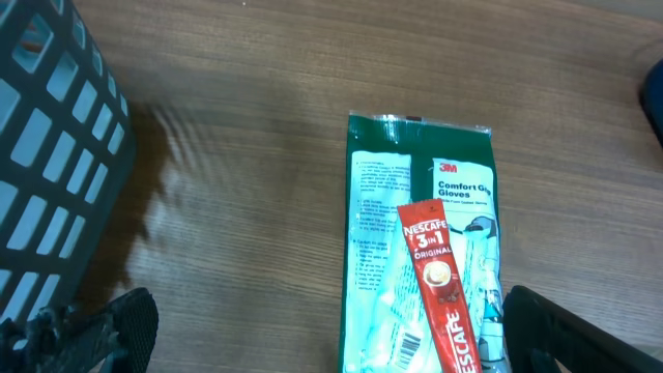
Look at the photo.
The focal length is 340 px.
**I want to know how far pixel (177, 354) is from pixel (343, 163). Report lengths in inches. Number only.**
7.7

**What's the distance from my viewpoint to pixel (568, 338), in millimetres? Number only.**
66

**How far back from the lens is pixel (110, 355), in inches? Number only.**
3.1

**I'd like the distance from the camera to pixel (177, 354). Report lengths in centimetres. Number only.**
23.9

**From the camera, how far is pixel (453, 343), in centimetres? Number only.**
21.1

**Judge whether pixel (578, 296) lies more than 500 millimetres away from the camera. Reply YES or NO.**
NO

